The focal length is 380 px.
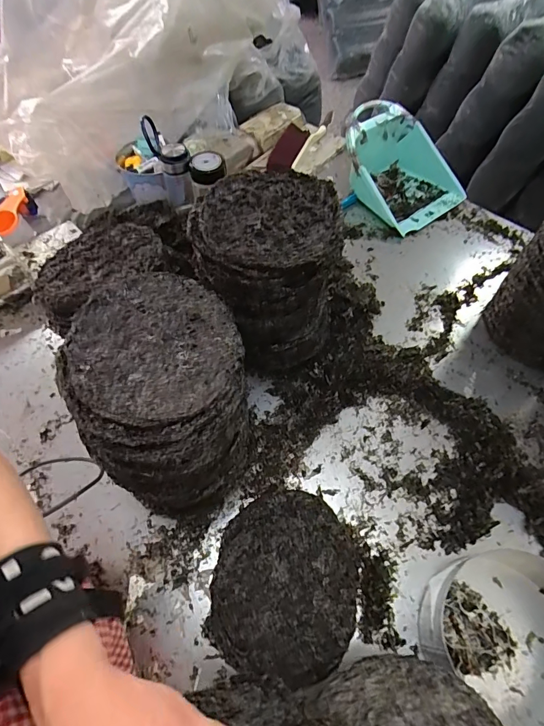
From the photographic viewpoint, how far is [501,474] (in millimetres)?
599

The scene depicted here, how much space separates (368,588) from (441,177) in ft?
3.42

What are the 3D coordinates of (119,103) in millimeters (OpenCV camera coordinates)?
(-383, -651, 950)

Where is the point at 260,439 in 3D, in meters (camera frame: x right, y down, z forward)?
(-0.021, 0.132, 0.657)

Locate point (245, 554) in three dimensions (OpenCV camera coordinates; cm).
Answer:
(-3.8, 27.4, 54.0)

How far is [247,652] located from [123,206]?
990mm

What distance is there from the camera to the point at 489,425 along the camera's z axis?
2.127ft

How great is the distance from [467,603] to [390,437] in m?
0.25

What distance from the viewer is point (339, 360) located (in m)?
0.73

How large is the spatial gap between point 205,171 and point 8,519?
714mm

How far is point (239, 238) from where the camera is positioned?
49.8 centimetres

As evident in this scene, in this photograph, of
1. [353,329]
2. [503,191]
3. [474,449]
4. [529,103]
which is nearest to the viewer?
[474,449]

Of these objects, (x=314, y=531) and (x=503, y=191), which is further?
(x=503, y=191)

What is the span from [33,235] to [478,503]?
105.9 cm

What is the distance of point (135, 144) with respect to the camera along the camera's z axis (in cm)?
91.0

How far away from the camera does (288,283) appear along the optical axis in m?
0.51

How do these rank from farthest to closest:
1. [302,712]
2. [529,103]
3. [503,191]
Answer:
[503,191] → [529,103] → [302,712]

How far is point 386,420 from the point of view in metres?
0.68

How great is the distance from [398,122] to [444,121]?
43.85 inches

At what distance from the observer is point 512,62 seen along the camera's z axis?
4.428ft

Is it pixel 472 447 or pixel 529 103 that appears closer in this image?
pixel 472 447

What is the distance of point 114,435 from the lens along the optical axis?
15.84 inches

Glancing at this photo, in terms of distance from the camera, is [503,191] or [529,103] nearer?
[529,103]
